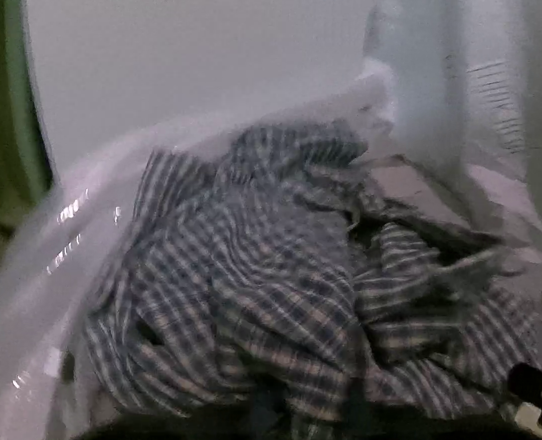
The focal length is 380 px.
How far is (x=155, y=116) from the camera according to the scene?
0.945 ft

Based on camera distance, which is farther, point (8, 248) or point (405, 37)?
point (405, 37)

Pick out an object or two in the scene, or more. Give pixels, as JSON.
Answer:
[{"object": "clear plastic sheet", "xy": [39, 274]}]

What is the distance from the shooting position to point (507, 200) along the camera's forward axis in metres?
0.352

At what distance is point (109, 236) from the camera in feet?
0.797

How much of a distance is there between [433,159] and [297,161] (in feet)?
0.600

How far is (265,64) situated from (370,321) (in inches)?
10.63

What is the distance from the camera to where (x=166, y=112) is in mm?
293

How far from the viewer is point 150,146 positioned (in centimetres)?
28.6

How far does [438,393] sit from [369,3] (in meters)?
0.429

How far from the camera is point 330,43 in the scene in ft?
1.270

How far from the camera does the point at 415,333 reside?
6.41 inches

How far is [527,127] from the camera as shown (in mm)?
319

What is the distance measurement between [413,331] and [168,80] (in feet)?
0.828

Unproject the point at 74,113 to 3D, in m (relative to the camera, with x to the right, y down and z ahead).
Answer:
(-0.139, -0.082, 0.237)

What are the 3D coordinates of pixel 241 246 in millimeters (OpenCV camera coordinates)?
(-17, 15, 214)

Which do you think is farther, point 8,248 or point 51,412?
point 8,248

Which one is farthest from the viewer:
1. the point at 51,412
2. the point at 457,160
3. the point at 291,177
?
the point at 457,160
